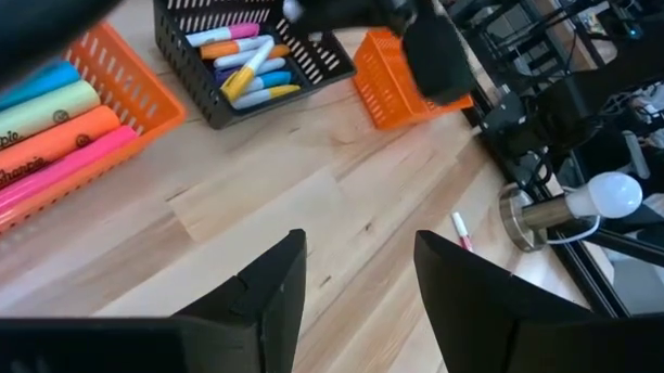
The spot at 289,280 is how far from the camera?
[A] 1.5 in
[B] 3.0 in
[B] 3.0 in
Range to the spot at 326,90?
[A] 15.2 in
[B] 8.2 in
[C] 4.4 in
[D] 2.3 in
[A] 15.2 in
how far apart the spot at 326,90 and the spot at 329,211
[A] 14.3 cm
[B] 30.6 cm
[A] 14.3 cm
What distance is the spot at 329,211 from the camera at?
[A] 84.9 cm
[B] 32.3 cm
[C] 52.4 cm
[B] 32.3 cm
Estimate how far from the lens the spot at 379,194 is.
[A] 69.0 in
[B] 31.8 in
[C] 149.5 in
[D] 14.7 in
[D] 14.7 in
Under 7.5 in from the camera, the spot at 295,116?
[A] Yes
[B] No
[B] No
